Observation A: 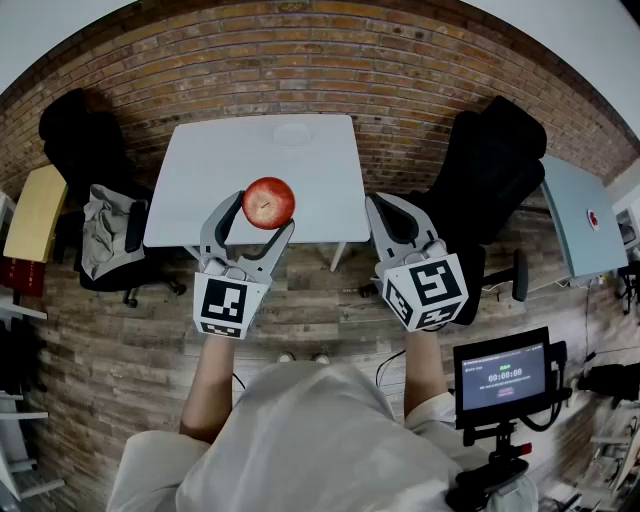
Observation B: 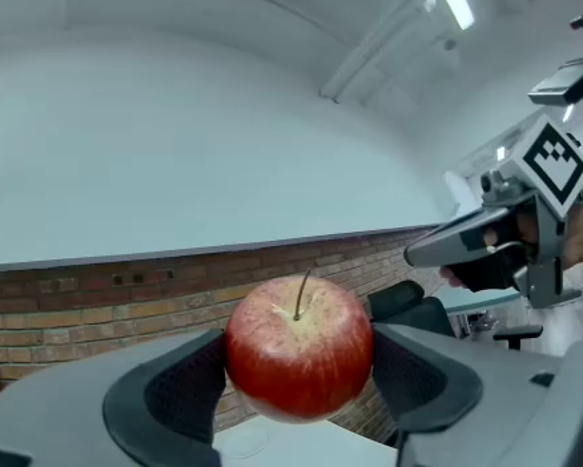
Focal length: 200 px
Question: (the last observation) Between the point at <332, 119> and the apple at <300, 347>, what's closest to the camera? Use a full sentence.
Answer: Between the point at <332, 119> and the apple at <300, 347>, the one more in the foreground is the apple at <300, 347>.

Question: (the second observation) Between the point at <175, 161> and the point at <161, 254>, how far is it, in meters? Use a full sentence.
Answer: Measured in 3D, the distance from the point at <161, 254> to the point at <175, 161> is 0.353 metres.

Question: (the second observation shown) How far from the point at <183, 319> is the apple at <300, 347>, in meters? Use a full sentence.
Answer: The straight-line distance between the apple at <300, 347> and the point at <183, 319> is 0.747 metres.

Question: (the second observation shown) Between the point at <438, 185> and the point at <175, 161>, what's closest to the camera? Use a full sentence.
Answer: Looking at the point at <438, 185> and the point at <175, 161>, the camera sits closer to the point at <175, 161>.

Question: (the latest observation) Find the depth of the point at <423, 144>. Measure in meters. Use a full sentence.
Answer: The depth of the point at <423, 144> is 2.568 metres.

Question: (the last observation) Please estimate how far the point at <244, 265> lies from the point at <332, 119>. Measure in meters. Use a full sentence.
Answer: distance from the point at <244, 265> to the point at <332, 119> is roughly 1.335 metres

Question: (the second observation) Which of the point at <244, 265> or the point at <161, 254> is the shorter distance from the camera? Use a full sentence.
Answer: Measured from the camera, the closer of the point at <244, 265> and the point at <161, 254> is the point at <161, 254>.

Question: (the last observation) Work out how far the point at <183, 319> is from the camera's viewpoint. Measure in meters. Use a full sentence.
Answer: The point at <183, 319> sits 0.641 metres from the camera.

